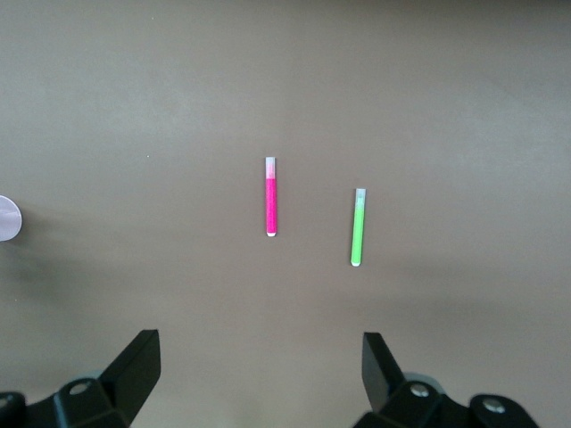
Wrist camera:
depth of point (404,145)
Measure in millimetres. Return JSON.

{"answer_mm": 568}

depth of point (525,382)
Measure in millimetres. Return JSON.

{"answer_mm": 615}

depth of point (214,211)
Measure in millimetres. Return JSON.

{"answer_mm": 594}

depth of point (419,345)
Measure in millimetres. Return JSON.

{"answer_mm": 613}

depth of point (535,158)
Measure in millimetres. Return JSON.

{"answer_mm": 563}

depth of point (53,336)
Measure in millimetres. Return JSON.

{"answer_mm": 637}

